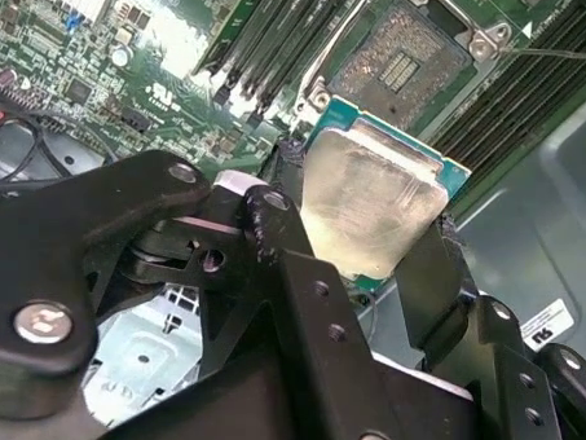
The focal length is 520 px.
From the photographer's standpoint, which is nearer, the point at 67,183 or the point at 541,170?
the point at 67,183

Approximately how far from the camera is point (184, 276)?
4.13 inches

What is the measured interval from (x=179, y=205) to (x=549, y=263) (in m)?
0.196

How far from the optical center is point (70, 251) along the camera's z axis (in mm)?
74

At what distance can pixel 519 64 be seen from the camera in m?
0.259

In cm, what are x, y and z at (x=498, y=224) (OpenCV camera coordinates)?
(11.5, 0.3, 28.1)

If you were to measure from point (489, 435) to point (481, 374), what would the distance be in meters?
0.017

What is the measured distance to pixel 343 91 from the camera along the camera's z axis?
273 millimetres

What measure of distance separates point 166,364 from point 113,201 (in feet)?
0.710

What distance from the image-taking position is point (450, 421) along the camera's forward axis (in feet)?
0.269

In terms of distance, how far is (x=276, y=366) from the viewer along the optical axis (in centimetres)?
7.6

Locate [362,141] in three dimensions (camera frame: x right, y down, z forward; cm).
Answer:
(1.9, -2.1, 13.6)

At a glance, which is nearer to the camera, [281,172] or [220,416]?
[220,416]

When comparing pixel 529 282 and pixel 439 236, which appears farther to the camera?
pixel 529 282

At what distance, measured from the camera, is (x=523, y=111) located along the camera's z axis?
0.893 feet

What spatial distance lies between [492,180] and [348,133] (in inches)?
7.58

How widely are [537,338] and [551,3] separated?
0.161m

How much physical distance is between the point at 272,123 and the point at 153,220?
20.2cm

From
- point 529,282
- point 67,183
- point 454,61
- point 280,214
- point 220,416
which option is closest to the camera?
point 220,416

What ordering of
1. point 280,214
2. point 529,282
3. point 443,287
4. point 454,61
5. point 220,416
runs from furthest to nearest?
1. point 454,61
2. point 529,282
3. point 443,287
4. point 280,214
5. point 220,416

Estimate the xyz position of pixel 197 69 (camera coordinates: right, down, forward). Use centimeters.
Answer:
(-4.5, -7.1, 24.7)

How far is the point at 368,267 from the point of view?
15.8 centimetres

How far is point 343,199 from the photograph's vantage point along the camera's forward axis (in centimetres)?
14.5
